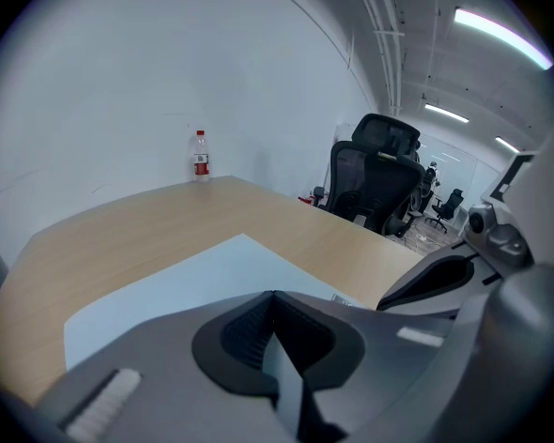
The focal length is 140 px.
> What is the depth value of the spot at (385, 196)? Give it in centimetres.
68.6 cm
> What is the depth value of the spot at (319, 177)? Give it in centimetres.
166.3 cm
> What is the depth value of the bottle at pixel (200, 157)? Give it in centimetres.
55.0 cm
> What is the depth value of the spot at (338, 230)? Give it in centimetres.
35.3 cm
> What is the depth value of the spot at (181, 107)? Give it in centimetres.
42.5 cm
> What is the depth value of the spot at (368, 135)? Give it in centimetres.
56.3 cm
